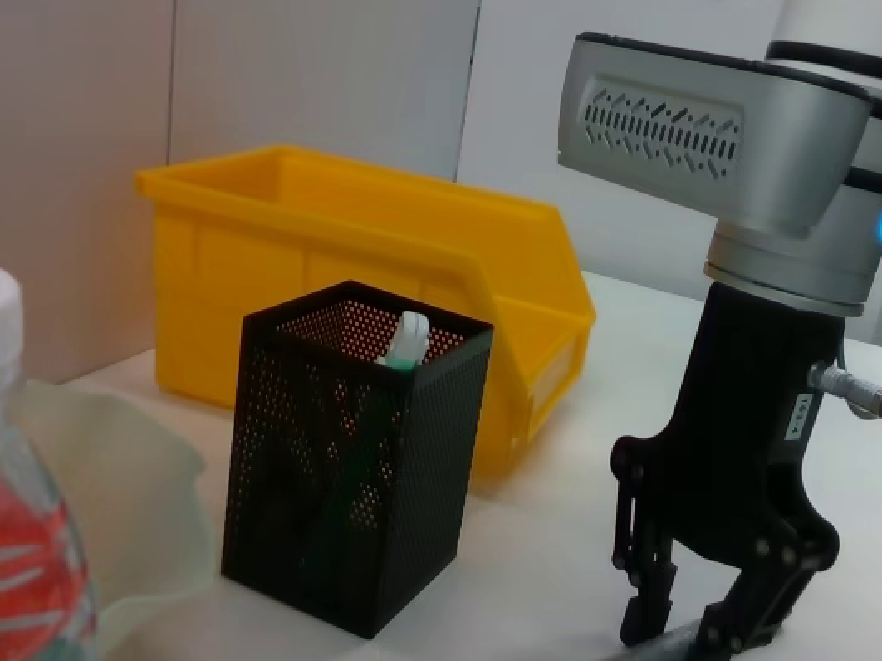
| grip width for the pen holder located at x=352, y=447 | 0.096 meters. |
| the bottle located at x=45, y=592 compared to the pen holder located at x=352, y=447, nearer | The bottle. |
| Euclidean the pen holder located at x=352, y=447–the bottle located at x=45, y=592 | 0.168 meters. |
